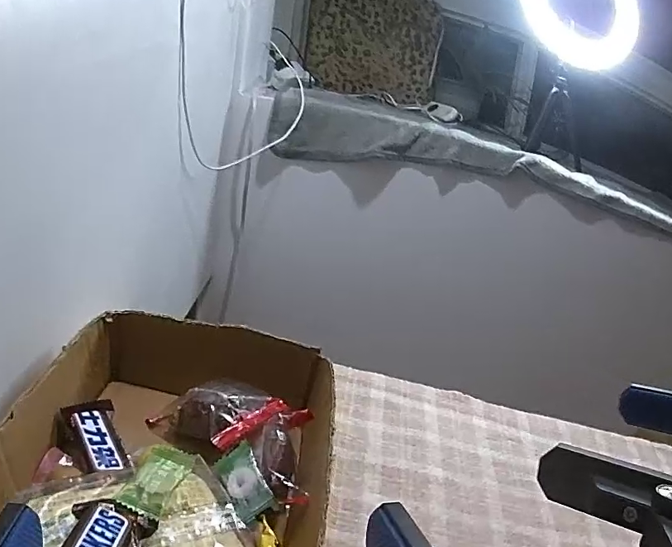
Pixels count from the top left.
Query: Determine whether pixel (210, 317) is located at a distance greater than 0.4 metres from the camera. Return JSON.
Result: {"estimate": true}
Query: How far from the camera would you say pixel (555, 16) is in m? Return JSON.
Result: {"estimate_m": 0.780}
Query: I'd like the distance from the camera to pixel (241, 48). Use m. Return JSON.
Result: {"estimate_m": 0.730}
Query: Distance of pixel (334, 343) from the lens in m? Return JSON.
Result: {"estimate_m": 0.907}
